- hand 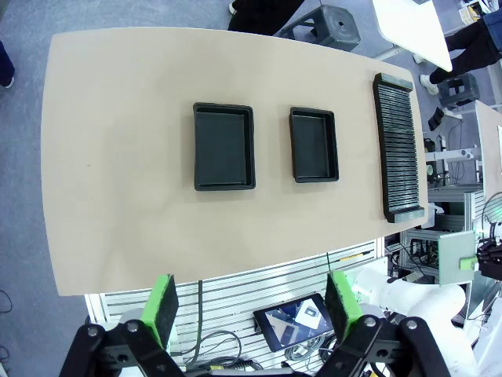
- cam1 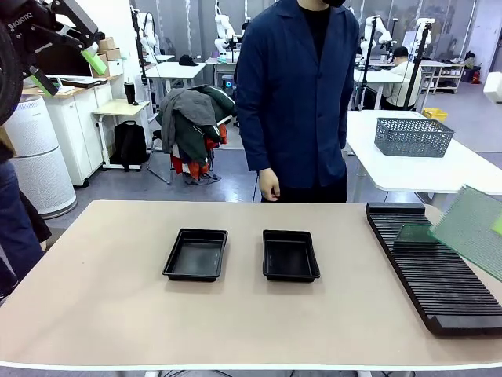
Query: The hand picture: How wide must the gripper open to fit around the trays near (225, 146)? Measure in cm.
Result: 13.2 cm.
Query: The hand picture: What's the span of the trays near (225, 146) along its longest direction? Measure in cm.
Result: 19.0 cm.
